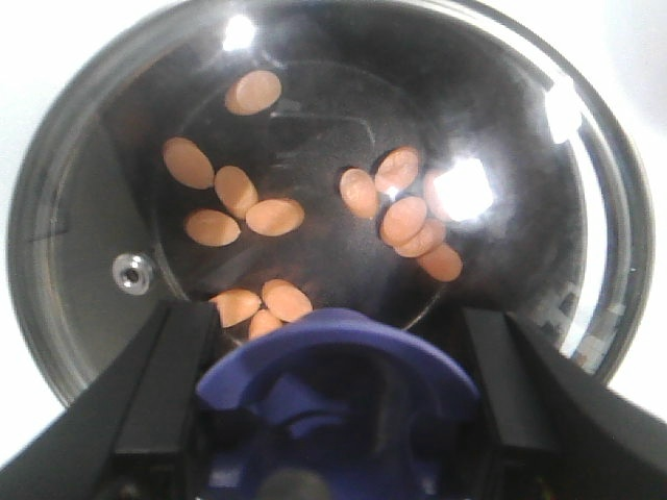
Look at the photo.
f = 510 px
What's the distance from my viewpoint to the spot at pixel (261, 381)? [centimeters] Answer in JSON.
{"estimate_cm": 9.1}
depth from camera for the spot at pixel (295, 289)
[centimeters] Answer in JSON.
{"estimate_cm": 24.9}
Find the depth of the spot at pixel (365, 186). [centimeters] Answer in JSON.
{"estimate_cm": 24.1}
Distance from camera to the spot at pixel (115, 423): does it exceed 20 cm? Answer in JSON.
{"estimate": false}
